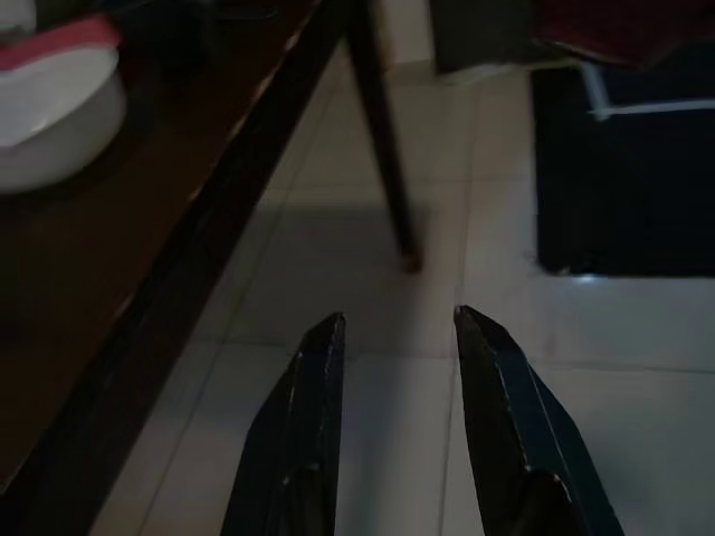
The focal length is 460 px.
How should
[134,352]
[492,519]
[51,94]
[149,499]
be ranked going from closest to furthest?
1. [492,519]
2. [134,352]
3. [51,94]
4. [149,499]

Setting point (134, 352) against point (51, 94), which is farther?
point (51, 94)

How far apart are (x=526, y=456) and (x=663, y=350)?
0.903m

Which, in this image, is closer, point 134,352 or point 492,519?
point 492,519

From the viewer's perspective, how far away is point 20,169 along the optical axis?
297 millimetres

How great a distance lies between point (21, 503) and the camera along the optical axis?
0.179 meters

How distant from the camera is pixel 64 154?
0.304 meters

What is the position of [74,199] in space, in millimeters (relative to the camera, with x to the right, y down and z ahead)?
(-191, -45, 302)

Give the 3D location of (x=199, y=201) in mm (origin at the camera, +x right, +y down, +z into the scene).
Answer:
(-97, -39, 272)

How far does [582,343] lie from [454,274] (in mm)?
290

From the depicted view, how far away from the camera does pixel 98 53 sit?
353 mm

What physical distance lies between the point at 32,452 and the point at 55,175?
0.673 ft

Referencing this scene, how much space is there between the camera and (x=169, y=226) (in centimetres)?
25.9

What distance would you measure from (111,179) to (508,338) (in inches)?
11.83

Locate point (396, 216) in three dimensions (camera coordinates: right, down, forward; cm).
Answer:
(6.8, -10.0, 89.1)

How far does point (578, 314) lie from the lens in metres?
0.871

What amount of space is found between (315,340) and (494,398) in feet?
0.114

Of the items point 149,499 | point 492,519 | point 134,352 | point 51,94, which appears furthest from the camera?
point 149,499

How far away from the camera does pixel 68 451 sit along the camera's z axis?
0.197 m

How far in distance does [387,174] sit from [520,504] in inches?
31.41

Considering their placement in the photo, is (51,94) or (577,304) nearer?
(51,94)

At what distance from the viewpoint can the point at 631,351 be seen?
0.809 meters

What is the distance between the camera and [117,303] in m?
0.230
